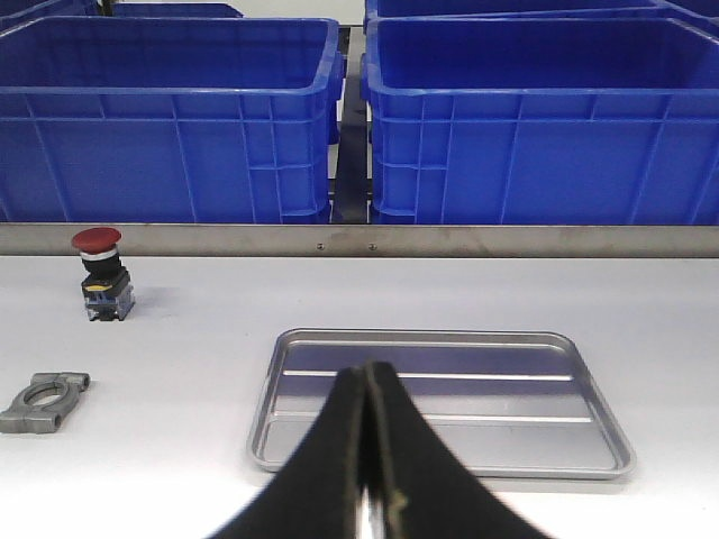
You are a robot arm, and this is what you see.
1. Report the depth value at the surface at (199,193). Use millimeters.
588 millimeters
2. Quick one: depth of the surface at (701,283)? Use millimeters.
542 millimeters
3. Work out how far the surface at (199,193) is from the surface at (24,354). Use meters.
0.225 meters
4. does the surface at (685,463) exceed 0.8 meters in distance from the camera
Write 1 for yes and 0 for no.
0
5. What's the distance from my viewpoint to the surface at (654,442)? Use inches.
14.1 inches
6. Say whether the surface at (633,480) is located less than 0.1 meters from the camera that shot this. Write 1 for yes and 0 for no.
0
